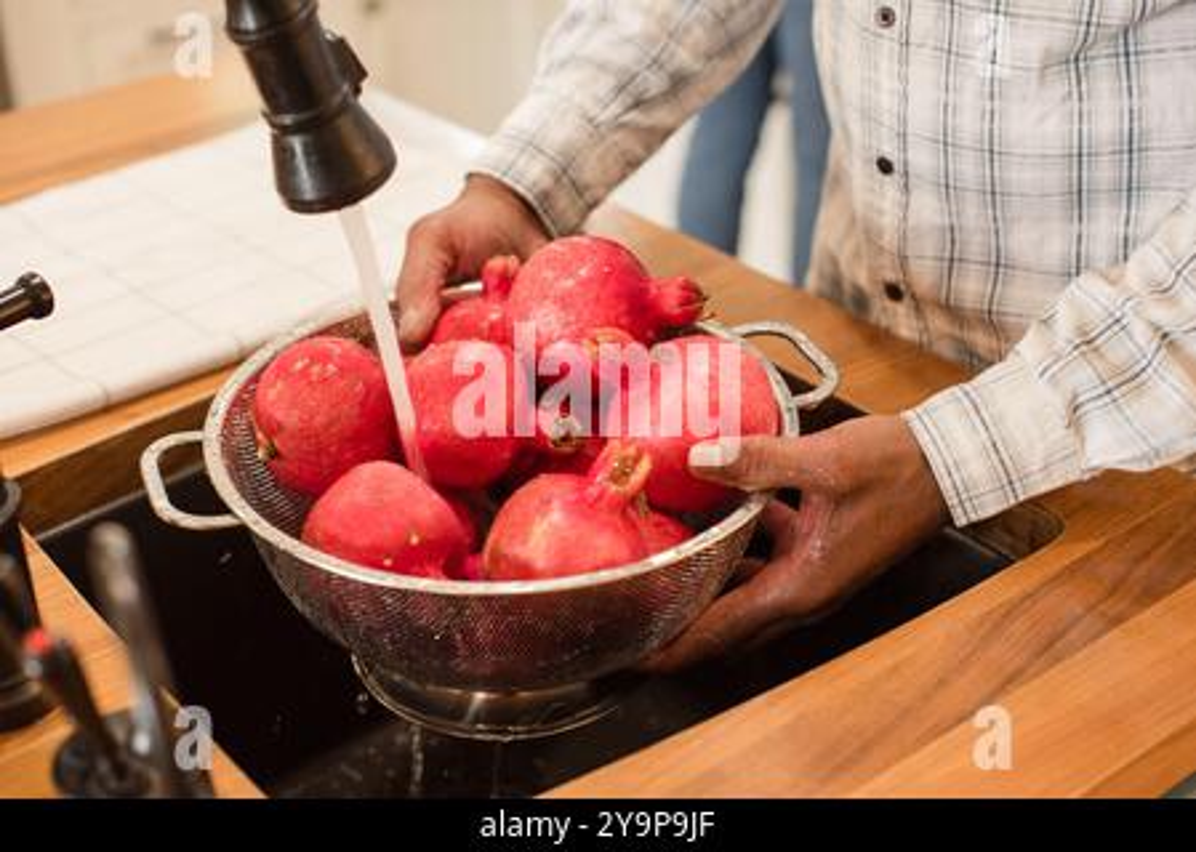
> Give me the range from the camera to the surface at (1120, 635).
About 119 centimeters
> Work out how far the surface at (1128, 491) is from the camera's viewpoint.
About 131 centimeters
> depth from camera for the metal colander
About 111 centimeters
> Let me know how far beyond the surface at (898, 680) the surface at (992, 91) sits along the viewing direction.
About 27 centimeters
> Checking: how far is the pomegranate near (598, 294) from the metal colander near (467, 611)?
About 23 centimeters
